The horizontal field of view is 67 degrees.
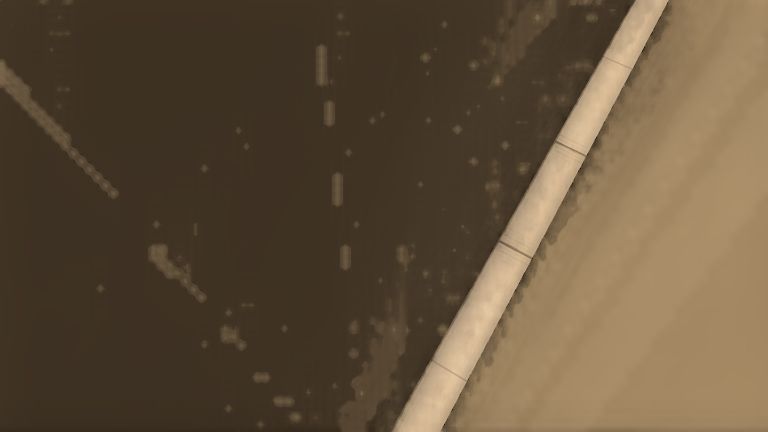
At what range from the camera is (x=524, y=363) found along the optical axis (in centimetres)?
41.4

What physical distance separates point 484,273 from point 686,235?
105.5 cm

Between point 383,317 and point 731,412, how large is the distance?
169 mm

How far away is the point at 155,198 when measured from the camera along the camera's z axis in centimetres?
6.1

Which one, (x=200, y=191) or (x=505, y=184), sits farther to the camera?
(x=505, y=184)

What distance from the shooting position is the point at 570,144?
137.3 cm

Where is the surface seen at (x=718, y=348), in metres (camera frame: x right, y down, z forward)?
(0.068, 0.027, 0.119)

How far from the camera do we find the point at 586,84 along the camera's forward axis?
1.451m

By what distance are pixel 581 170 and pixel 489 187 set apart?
0.842m

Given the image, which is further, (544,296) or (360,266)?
(544,296)

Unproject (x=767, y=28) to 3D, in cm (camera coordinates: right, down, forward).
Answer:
(15.3, -7.5, 23.3)

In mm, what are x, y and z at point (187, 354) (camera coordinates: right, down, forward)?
(-30, 21, 88)

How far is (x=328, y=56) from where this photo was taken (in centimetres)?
8.1

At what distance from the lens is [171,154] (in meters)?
0.060

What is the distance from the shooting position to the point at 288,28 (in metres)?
0.068

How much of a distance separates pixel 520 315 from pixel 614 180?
0.259 m

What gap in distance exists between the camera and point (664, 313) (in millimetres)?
166

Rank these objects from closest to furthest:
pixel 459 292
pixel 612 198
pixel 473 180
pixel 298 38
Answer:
pixel 298 38 → pixel 473 180 → pixel 612 198 → pixel 459 292

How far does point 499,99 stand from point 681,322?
128 mm

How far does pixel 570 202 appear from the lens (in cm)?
94.9

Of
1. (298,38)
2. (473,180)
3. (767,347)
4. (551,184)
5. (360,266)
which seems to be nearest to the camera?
(298,38)

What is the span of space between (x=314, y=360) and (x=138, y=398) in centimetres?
9.4

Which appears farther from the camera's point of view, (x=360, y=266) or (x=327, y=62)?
(x=360, y=266)
